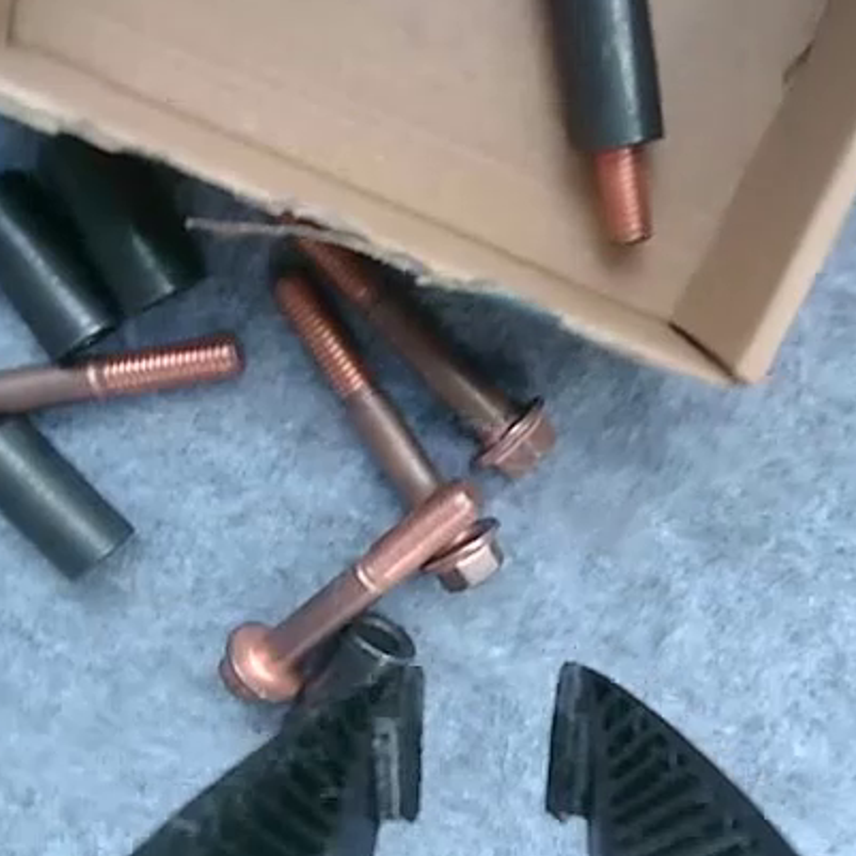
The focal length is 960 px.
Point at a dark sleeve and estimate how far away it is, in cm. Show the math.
Position in the image: (605, 84)
Endpoints: (561, 78), (657, 66)
Apparent span = √((657 − 561)² + (78 − 66)²) = 97 px
Real span ≈ 1.8 cm
Distance from the camera = focal length × real span / apparent span = 960 × 1.8 / 97 = 17.8 cm
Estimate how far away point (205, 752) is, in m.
0.236
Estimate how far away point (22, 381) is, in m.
0.198
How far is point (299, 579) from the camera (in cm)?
22.1
